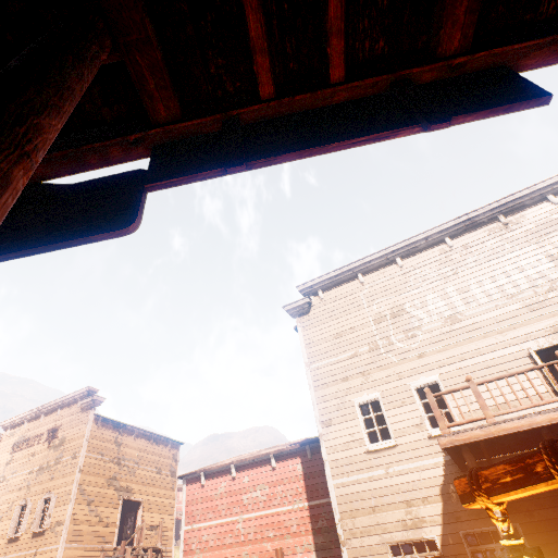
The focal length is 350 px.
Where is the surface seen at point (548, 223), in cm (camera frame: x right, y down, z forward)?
(957, -204, 1310)

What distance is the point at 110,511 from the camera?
19474 millimetres

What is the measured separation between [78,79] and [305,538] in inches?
663

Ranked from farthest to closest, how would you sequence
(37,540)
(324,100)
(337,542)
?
(37,540) → (337,542) → (324,100)

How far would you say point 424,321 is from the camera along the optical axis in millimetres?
13307

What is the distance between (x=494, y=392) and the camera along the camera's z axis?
11.2 meters

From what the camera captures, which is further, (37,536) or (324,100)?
(37,536)

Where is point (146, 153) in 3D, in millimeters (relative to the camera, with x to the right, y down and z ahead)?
(-788, -744, 1967)

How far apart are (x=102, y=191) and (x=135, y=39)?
76cm

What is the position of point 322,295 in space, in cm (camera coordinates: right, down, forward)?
(191, 68, 1598)

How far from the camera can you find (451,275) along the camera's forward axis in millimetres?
13750

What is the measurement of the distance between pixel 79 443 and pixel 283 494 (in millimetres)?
12418

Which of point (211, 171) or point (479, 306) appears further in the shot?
point (479, 306)

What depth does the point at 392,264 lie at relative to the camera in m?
15.2

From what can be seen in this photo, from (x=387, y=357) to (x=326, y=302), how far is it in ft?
11.8

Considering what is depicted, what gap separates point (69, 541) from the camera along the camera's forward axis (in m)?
17.0

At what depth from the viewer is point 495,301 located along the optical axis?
41.2 feet

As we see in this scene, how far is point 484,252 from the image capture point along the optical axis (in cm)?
1363

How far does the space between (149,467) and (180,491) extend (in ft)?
113

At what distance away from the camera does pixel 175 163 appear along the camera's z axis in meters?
1.74

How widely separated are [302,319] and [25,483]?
19.4 meters

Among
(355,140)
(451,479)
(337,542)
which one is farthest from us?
(337,542)
